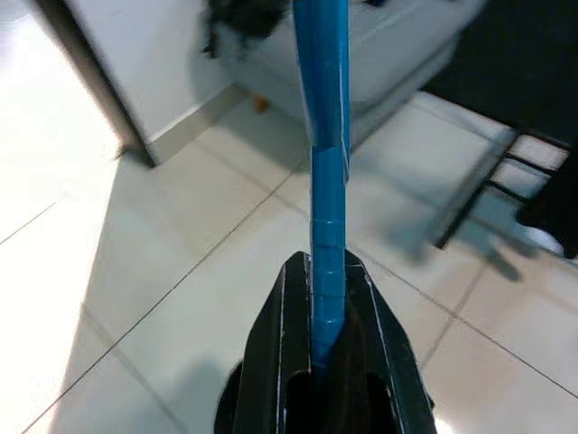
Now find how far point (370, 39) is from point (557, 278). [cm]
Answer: I'd say 73.3 cm.
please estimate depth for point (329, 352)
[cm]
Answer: 7.1 cm from the camera.
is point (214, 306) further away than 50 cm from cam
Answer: yes
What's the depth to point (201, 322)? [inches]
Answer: Around 35.5 in.
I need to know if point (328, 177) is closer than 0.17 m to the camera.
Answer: yes
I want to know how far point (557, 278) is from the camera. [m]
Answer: 0.892 m.
